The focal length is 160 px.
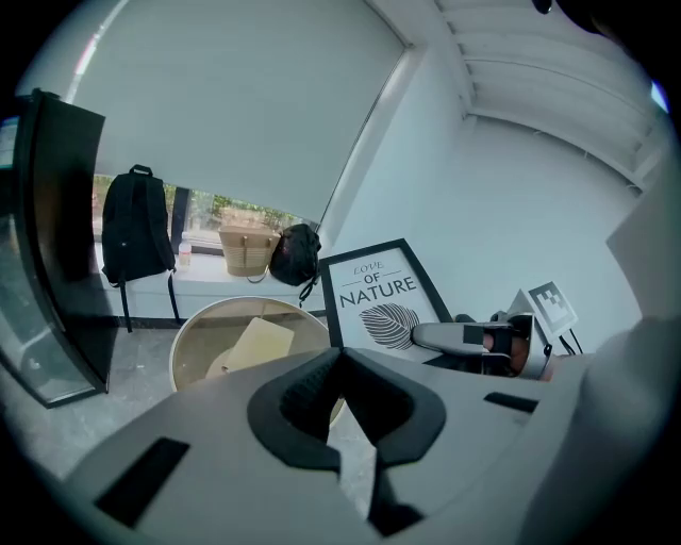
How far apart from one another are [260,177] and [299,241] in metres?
0.466

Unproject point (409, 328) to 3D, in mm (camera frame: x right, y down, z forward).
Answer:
(85, 72, 184)

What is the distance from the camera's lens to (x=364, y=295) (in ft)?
0.718

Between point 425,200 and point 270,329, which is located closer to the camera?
point 270,329

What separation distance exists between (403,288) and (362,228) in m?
1.107

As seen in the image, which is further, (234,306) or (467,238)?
(467,238)

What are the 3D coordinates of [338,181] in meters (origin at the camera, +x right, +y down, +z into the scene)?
(-0.010, -0.710, 1.190)

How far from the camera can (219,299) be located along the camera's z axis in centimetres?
84.0

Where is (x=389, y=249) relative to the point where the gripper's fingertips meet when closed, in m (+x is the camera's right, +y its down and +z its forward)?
(0.073, -0.087, 0.143)

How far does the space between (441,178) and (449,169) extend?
146 mm

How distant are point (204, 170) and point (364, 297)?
103.4 centimetres

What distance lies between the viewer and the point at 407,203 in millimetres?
1423

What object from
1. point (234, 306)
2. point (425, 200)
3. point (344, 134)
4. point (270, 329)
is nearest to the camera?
point (270, 329)

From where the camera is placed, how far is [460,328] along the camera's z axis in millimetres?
144

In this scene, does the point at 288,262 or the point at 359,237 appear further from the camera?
the point at 359,237

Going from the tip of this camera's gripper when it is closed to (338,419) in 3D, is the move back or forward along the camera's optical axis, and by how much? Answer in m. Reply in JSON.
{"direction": "forward", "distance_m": 0.284}

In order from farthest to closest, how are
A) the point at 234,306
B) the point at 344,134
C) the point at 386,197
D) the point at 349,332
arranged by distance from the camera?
the point at 386,197 → the point at 344,134 → the point at 234,306 → the point at 349,332

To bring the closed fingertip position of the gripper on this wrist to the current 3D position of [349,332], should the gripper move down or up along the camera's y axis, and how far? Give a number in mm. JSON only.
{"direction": "down", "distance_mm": 26}

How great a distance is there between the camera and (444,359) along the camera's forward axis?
0.505 feet

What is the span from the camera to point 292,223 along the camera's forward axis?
1253 millimetres

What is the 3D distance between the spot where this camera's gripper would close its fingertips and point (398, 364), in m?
0.039

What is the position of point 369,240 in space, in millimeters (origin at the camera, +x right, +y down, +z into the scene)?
(258, -266, 1379)

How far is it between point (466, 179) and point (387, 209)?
107.5 centimetres

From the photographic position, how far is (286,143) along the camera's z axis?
2.646ft

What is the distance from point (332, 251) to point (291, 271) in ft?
1.199

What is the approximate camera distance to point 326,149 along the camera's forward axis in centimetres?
96.9

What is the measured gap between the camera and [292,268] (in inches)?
37.72
